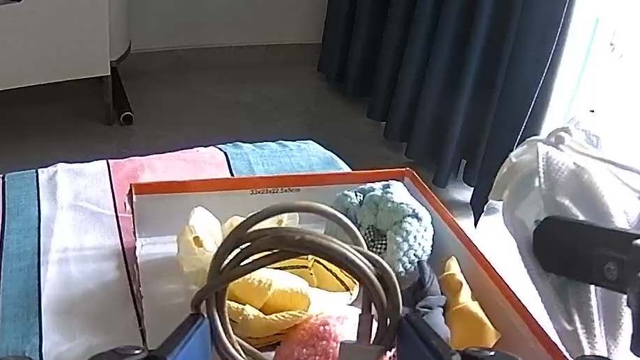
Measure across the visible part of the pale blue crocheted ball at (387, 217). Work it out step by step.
Physical span ≈ 7.1 cm
Opposite edges: (358, 187), (427, 259)
Span in the image = √((427 - 358)² + (259 - 187)²) = 100 px
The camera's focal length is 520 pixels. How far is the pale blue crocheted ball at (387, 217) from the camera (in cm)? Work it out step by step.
Depth = focal length × physical span / span in the image = 520 × 7.1 / 100 = 36.9 cm
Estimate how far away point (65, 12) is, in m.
0.988
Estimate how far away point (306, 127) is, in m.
1.409
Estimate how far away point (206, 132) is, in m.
1.321
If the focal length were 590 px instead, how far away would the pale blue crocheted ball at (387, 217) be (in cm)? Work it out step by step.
Depth = focal length × physical span / span in the image = 590 × 7.1 / 100 = 41.9 cm
